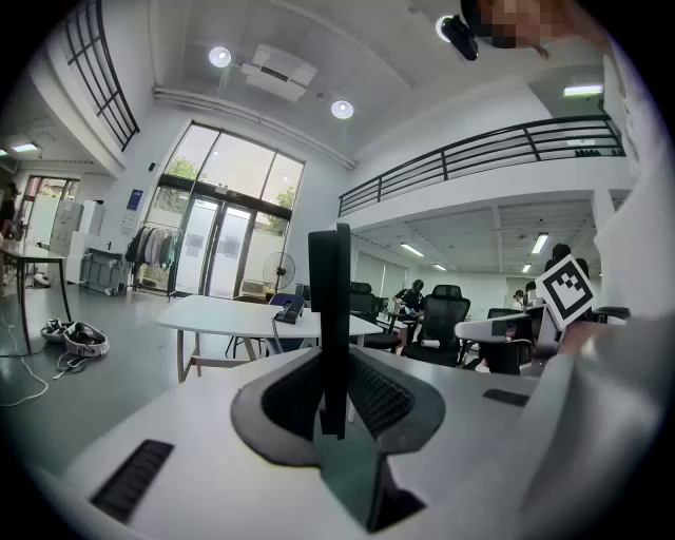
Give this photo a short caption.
Fisheye view of a bright two-level office
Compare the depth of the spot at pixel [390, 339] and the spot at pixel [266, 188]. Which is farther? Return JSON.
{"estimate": "spot at pixel [266, 188]"}
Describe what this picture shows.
A fisheye view of a bright, high-ceilinged office with white tables, black office chairs, a railed upper level and tall glass doors, with a dark gripper in the foreground.
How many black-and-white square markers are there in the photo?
There is one black-and-white square marker.
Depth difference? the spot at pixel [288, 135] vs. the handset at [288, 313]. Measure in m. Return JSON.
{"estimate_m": 2.72}
